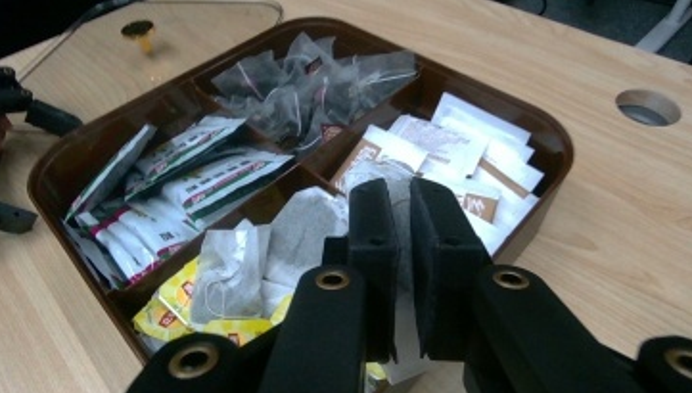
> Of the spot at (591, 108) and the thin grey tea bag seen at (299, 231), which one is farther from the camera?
spot at (591, 108)
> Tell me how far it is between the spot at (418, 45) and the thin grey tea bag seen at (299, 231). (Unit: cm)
28.4
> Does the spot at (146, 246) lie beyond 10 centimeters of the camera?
yes
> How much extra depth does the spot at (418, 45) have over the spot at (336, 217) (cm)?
19.8
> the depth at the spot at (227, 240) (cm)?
21.8
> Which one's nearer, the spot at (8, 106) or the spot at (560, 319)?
spot at (560, 319)
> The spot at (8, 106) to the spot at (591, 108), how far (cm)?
47.1
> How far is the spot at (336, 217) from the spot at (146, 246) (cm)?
11.1
